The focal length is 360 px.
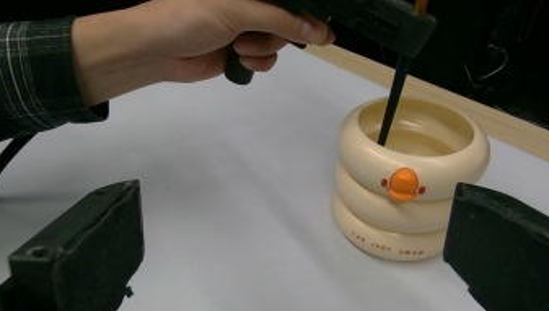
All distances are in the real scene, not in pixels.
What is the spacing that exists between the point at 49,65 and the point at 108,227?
22.5 centimetres

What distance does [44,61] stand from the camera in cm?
24.0

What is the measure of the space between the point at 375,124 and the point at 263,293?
161mm

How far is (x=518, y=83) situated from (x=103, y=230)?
1999 millimetres

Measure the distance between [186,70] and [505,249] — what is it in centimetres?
24.0

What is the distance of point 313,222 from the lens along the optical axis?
31.7cm

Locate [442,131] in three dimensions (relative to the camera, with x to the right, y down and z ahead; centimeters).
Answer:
(13.3, -1.9, 28.8)

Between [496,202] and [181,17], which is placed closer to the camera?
[496,202]

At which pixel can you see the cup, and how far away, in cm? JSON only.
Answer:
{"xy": [409, 183], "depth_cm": 22.2}

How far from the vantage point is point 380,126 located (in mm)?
295

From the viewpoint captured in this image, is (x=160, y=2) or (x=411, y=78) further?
(x=411, y=78)

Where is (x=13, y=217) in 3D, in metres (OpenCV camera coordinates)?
(-0.256, 0.061, 0.331)

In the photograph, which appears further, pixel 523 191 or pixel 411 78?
pixel 411 78

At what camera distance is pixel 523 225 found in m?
0.069

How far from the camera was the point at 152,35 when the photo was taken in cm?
24.1

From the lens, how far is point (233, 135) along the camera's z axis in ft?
1.402

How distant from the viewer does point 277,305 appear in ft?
0.833

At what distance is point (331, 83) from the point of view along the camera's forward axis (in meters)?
0.524
